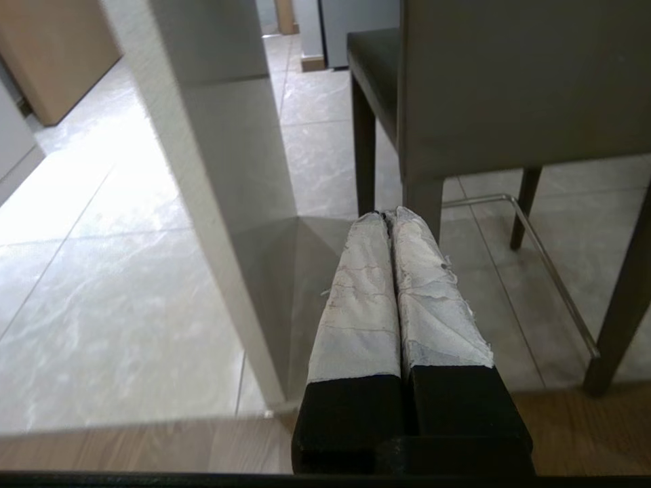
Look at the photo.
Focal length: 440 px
the depth at point column 261, row 167?
A) 307.5 cm B) 605.4 cm C) 156.2 cm D) 79.3 cm
D
Which has the lower depth value, point column 141, row 443 or point column 628, row 335?
A) point column 628, row 335 B) point column 141, row 443
A
Distance between point column 575, row 457 and point column 628, row 335 please
A) 47.3 cm B) 22.7 cm C) 10.9 cm
B
Check whether point column 575, row 457 lies at a greater depth than point column 337, row 144.
A) No B) Yes
A
